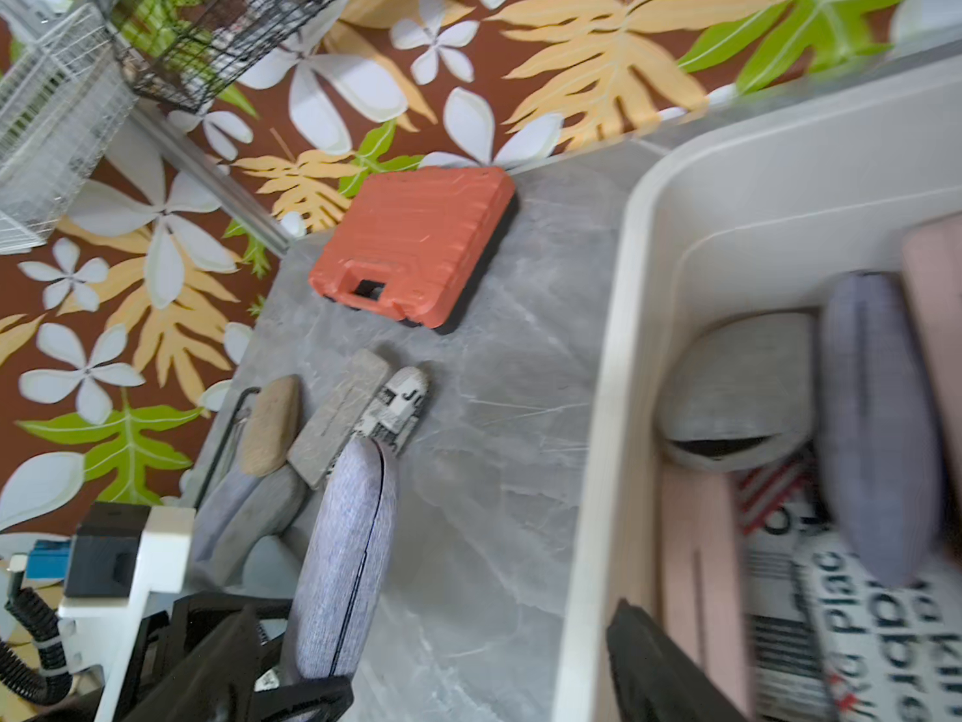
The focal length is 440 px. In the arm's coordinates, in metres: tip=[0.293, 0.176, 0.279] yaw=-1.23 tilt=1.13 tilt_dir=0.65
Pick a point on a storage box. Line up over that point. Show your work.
Storage box: at (784, 202)
Spot straight below the gripper: (565, 663)
Error right in the image ≈ 0.135 m
Error up in the image ≈ 0.188 m
Image right, in the arm's axes = (cos(yaw), sin(yaw)) = (cos(-1.23), sin(-1.23)) = (0.334, -0.942)
Image up, in the arm's axes = (-sin(yaw), cos(yaw)) = (0.942, 0.334)
Move = error right * image right + error up * image up = 0.135 * (0.334, -0.942) + 0.188 * (0.942, 0.334) = (0.222, -0.064) m
Target = tip + move = (0.293, 0.176) + (0.222, -0.064) = (0.515, 0.112) m
Distance to move = sqrt(0.222^2 + (-0.064)^2) = 0.231 m
Lined up to begin with (within 0.02 m)? 0.231 >= 0.02, so no
